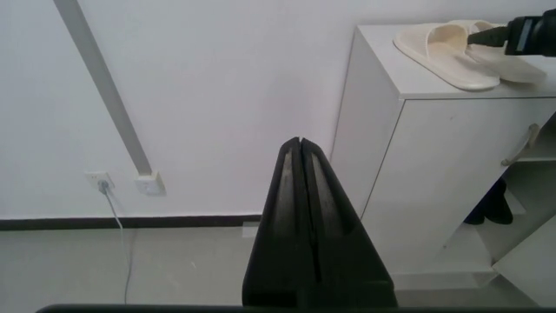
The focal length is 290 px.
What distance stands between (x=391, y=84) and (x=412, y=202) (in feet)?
0.791

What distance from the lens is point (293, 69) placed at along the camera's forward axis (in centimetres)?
58.2

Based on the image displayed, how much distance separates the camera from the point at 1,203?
827 millimetres

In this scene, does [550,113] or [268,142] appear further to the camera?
[268,142]

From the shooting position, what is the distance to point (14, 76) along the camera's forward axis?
22.00 inches

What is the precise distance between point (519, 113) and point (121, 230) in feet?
3.422

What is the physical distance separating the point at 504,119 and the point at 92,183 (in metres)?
0.926

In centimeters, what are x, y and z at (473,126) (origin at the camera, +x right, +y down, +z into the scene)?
(27.4, -4.7, 38.7)

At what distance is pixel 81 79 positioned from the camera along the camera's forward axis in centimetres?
56.9

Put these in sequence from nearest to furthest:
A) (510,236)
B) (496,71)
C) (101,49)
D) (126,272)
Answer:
1. (496,71)
2. (101,49)
3. (510,236)
4. (126,272)

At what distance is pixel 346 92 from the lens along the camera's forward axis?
0.591 meters

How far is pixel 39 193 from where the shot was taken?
80.3 cm

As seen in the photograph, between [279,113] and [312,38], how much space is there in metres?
0.179

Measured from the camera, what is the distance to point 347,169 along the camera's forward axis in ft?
1.942

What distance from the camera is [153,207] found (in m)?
0.870

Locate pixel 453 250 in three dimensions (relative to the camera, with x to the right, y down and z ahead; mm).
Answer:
(505, 258, 793)

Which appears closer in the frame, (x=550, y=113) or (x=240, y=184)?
(x=550, y=113)

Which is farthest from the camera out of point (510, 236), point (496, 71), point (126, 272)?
point (126, 272)

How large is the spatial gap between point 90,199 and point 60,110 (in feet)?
1.046

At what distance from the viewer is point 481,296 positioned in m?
0.831

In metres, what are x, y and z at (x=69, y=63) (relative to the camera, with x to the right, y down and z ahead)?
(-0.404, -0.190, 0.545)

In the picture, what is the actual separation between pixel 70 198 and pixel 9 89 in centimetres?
36.1

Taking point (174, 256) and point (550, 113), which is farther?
point (174, 256)
